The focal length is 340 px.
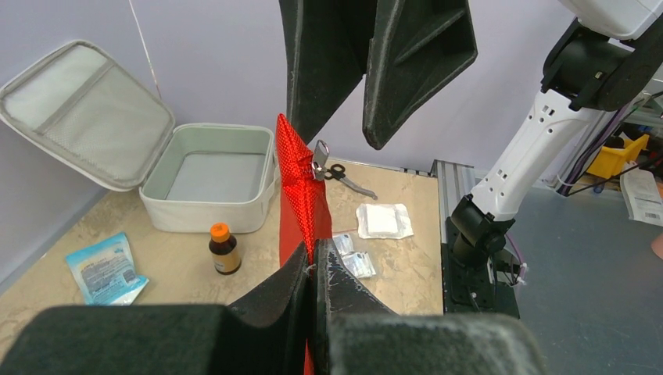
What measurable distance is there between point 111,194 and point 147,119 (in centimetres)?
18.1

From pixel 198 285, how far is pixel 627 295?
760 mm

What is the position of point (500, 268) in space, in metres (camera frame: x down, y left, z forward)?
(0.144, -0.304, 0.618)

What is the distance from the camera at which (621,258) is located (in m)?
0.662

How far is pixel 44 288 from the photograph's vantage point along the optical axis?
54.1 centimetres

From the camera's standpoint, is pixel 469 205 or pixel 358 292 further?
pixel 469 205

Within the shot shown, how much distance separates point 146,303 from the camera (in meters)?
0.535

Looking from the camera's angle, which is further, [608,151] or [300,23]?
[608,151]

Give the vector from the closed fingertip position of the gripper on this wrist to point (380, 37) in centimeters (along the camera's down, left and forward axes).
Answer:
(-8.7, -2.5, -1.3)

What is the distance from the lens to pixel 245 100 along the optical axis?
2.760 ft

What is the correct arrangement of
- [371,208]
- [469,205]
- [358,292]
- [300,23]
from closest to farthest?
[358,292]
[300,23]
[469,205]
[371,208]

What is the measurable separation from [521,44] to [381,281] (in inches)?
20.62

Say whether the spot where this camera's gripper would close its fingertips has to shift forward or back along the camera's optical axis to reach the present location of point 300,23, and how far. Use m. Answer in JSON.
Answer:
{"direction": "forward", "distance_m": 0.018}

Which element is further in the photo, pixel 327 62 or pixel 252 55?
pixel 252 55

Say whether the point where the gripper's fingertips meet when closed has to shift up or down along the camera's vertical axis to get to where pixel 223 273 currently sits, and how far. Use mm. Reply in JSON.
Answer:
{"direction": "down", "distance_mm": 119}

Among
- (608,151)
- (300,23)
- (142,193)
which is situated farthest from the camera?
(608,151)

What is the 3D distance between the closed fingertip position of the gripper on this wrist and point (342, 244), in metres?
0.504

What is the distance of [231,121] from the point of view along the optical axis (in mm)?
891

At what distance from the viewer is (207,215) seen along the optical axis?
24.03 inches

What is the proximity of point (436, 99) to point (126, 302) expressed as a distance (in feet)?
2.320

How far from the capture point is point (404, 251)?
650mm

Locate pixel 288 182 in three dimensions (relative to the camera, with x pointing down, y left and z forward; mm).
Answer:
(-3, 20, 142)

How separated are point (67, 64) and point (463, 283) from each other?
788mm

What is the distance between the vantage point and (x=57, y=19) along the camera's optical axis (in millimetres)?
579

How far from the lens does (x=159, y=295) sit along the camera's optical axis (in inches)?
21.50

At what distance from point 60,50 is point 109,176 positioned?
241 millimetres

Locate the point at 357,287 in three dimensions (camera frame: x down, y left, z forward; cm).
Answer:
(2.7, -0.6, 9.4)
